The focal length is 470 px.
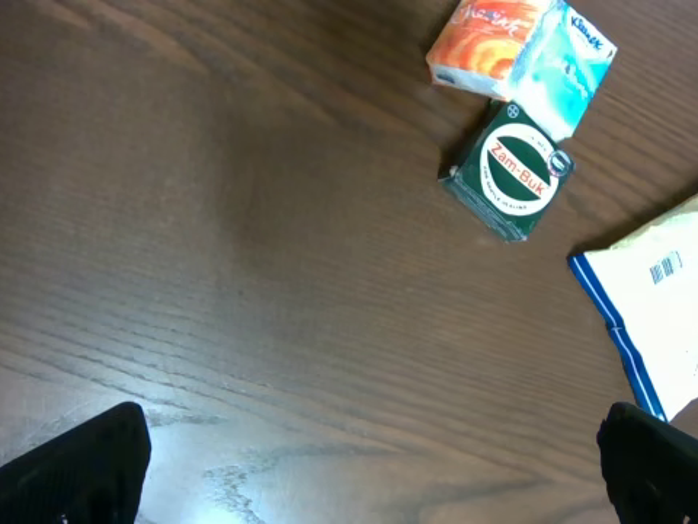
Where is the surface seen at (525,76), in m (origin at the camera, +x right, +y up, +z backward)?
(0.104, 0.109, -0.273)

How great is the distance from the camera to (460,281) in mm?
300

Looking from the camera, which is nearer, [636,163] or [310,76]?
[310,76]

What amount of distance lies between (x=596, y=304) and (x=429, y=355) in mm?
129

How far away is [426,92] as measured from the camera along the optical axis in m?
0.294

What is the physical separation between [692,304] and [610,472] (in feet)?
1.022

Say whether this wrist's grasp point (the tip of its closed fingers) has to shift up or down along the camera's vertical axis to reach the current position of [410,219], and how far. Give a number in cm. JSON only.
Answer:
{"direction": "up", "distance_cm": 6.1}

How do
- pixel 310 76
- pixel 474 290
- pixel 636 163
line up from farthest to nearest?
pixel 636 163 → pixel 474 290 → pixel 310 76

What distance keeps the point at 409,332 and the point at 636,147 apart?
215 mm

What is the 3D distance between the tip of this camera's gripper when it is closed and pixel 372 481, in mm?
218

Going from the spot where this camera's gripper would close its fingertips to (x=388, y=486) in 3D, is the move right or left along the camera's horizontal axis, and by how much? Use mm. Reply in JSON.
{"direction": "right", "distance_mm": 22}

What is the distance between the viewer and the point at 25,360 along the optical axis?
246mm

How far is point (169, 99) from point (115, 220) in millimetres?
71

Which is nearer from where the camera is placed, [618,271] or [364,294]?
[364,294]

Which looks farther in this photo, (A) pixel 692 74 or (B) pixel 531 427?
(A) pixel 692 74

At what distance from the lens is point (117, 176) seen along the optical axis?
0.255 m

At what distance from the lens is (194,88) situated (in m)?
0.263

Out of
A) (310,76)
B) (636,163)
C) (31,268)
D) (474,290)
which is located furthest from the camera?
(636,163)

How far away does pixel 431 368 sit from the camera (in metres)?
0.296

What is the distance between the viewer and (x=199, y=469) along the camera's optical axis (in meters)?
0.266

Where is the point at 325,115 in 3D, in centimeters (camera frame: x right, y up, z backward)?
(-1.4, 8.6, -28.0)

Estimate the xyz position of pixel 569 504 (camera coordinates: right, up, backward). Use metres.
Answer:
(0.154, -0.170, -0.321)

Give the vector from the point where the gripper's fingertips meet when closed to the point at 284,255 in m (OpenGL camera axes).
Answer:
(-0.040, 0.038, -0.180)

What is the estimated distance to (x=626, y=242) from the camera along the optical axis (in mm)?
314

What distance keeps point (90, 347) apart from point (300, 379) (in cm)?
11.3

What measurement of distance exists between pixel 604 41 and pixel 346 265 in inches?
8.58

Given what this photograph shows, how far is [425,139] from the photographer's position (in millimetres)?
294
